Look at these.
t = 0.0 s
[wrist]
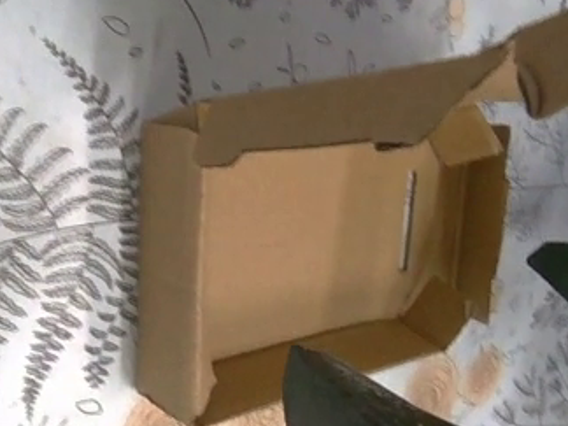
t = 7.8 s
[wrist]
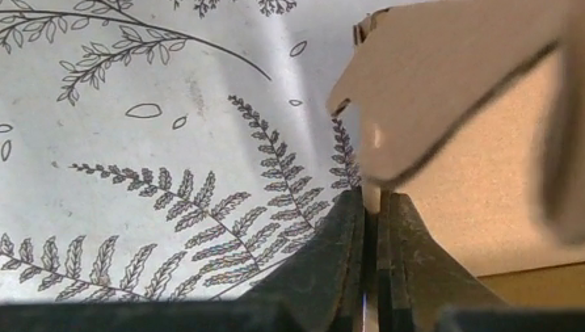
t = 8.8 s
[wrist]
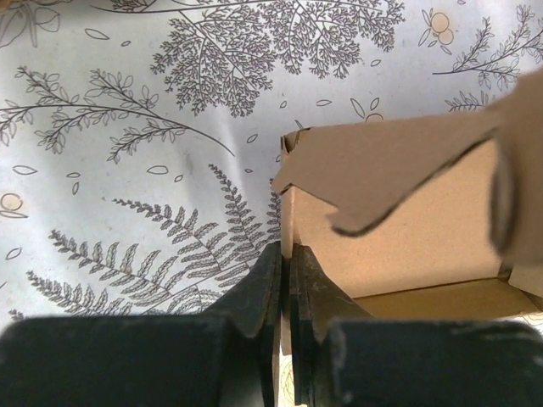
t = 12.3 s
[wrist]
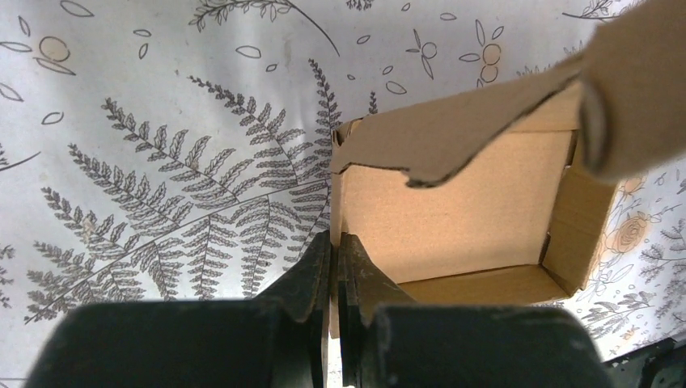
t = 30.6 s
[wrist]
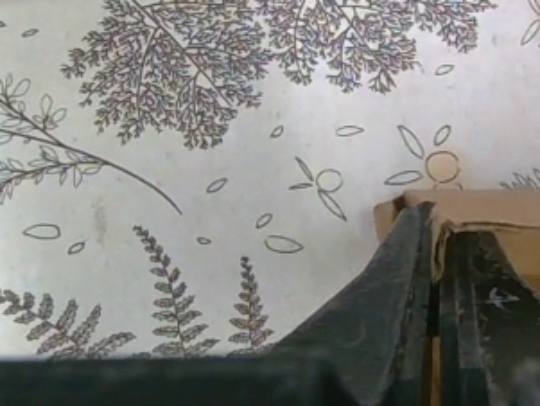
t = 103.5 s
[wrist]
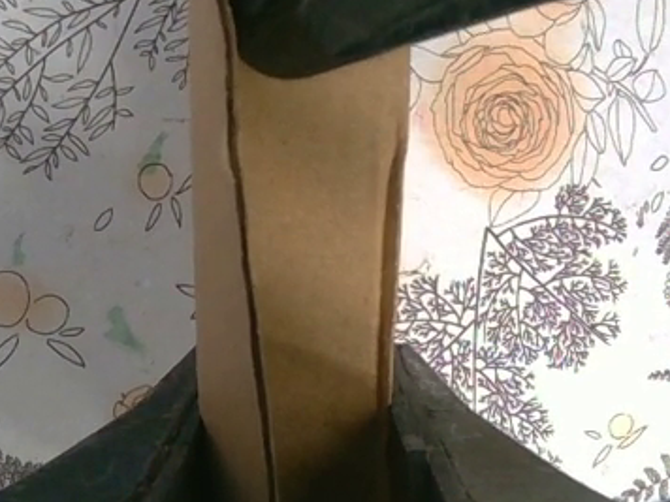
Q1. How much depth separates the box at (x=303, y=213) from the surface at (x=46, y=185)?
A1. The surface at (x=46, y=185) is 85 mm farther back.

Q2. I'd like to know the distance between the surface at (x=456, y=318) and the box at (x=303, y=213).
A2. I get 118 mm.

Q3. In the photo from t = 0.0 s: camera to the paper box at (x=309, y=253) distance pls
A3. Roughly 272 mm.

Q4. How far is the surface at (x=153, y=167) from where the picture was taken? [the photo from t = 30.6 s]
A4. Roughly 216 mm from the viewpoint.

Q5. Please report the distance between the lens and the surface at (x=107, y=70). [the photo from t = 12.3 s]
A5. About 113 mm.

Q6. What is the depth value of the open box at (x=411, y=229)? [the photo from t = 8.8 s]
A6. Somewhere near 165 mm.

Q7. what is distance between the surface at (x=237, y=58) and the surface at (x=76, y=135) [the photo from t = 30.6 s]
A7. Looks like 46 mm.

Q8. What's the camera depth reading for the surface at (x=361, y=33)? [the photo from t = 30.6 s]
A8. It's about 219 mm away.

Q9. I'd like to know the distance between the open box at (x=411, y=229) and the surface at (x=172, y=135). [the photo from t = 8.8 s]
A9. Around 115 mm, point to point.

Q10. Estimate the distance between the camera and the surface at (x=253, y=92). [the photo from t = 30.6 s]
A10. About 218 mm from the camera.

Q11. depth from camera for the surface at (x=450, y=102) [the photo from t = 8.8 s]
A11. Close to 183 mm.

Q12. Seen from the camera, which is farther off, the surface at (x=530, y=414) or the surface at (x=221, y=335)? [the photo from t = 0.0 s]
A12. I'd go with the surface at (x=530, y=414).

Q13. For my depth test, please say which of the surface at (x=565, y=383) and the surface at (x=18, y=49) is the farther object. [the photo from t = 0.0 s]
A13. the surface at (x=565, y=383)

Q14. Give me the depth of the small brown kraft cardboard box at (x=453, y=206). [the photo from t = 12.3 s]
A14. Close to 168 mm.

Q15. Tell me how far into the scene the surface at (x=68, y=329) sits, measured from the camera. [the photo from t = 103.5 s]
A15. Around 185 mm.

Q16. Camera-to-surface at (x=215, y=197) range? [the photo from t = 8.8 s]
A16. I'd say 168 mm.

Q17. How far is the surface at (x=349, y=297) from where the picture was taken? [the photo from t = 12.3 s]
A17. It's roughly 80 mm from the lens.

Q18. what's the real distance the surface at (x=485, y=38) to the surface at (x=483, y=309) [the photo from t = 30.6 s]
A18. I'd say 144 mm.

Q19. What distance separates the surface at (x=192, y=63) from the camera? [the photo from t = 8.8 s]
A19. It's 161 mm away.

